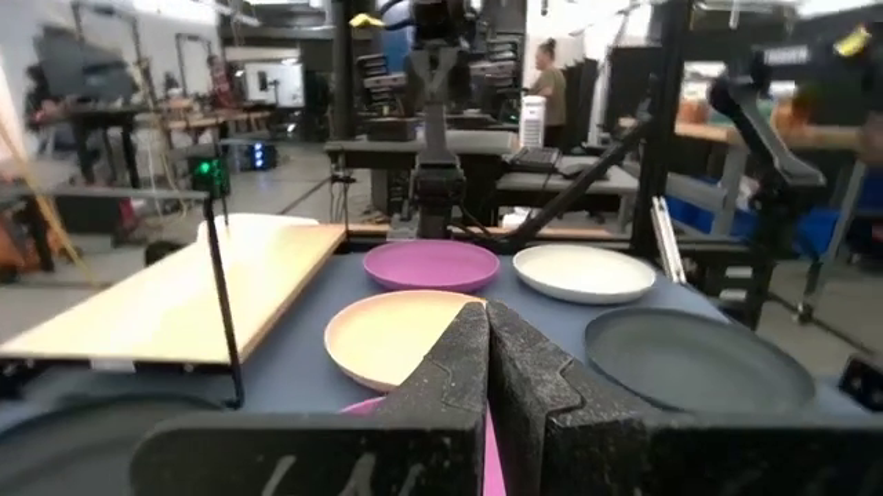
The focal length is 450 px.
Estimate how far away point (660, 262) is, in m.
0.77
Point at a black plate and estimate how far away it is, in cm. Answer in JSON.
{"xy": [685, 358], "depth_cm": 45.7}
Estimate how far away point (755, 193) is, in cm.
80.9
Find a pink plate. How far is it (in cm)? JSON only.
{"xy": [421, 263], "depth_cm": 70.1}
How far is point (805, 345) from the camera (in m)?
2.28
